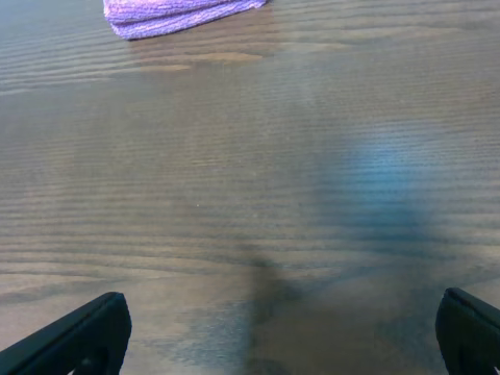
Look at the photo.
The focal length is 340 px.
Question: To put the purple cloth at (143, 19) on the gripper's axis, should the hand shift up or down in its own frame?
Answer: up

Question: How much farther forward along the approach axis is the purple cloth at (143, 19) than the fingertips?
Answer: 26.7 centimetres

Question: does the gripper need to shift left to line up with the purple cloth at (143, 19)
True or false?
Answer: true

